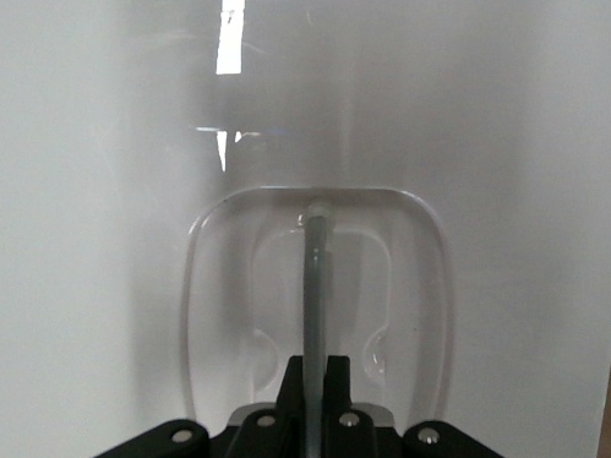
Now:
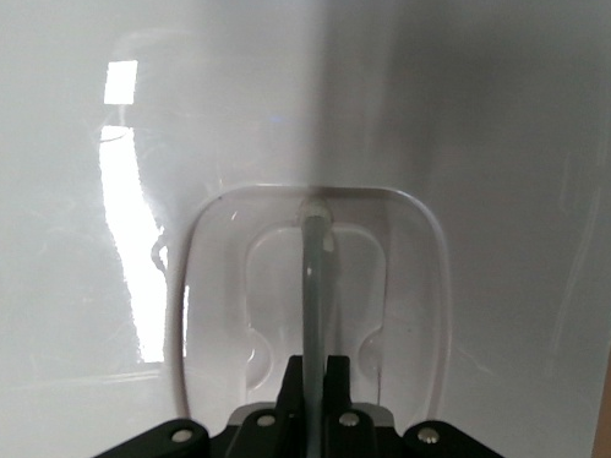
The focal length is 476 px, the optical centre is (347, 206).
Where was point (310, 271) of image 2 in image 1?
moved
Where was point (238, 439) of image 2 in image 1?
on the gripper
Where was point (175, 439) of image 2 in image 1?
on the gripper
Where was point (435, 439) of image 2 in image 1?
on the gripper
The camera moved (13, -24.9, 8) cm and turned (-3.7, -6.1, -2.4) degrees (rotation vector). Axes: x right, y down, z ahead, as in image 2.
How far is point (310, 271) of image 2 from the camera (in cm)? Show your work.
Match in image 1: it moved, so can't triangulate
Depth by eye ≈ 17.0 cm
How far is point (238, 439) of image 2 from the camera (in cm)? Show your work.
Match in image 1: it moves with the camera, so can't triangulate
Depth by eye ≈ 11.0 cm
